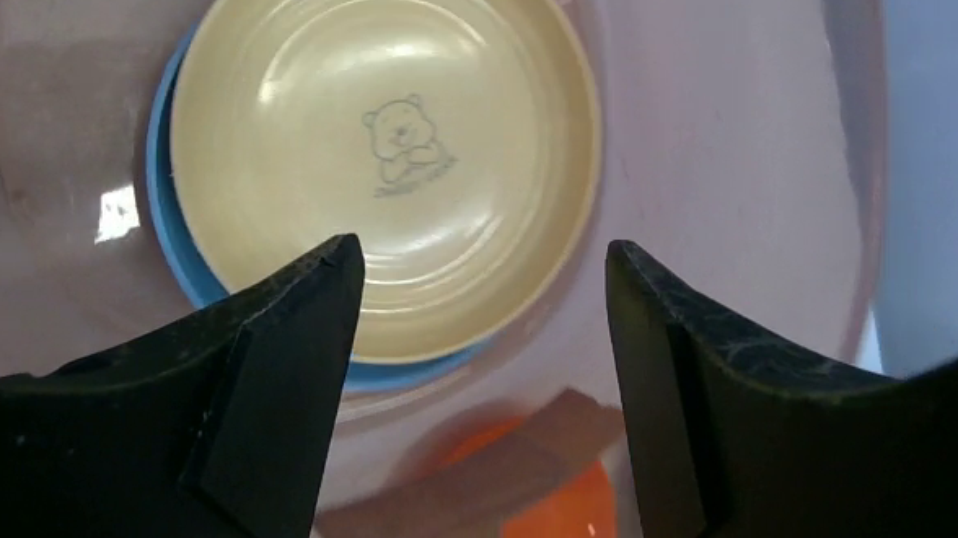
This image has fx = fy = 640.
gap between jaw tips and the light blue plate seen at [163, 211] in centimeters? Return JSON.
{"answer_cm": 16.1}
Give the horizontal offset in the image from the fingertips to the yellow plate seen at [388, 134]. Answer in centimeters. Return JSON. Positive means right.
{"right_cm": -5.1}
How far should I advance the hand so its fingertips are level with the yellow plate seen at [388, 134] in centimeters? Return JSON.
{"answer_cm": 13.0}
